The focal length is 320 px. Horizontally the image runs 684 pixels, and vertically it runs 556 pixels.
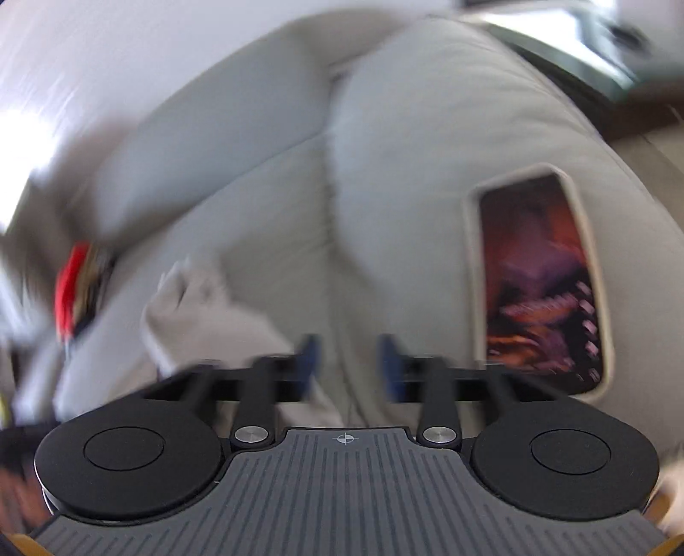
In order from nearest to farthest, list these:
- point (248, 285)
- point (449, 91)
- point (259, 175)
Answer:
point (449, 91) → point (248, 285) → point (259, 175)

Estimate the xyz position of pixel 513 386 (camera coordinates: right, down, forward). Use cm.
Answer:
(4.6, 3.2, 7.6)

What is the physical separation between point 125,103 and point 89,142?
0.206 metres

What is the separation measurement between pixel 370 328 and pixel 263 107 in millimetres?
511

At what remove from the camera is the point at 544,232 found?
181mm

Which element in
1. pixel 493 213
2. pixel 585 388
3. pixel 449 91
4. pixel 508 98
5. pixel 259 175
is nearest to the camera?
pixel 585 388

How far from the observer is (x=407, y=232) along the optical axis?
0.864ft

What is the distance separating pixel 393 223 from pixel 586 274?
0.169 m

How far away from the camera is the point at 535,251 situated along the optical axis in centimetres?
18.1

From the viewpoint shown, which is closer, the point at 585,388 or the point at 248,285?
the point at 585,388

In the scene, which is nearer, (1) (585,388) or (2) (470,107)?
(1) (585,388)

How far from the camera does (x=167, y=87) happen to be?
611 millimetres

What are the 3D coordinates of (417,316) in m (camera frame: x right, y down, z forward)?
(0.049, 0.032, 0.225)

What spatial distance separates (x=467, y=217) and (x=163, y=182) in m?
0.707

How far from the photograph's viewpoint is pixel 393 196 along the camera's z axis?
0.294 meters

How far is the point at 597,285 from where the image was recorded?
0.477ft

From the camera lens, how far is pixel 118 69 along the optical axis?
0.531 meters

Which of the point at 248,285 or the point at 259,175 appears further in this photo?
the point at 259,175

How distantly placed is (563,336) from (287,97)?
0.593m

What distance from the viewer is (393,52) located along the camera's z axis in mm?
452

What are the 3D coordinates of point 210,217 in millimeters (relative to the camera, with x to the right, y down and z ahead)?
(-264, -104, 563)

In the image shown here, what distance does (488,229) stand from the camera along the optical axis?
0.683 ft

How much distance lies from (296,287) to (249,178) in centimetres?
34.5
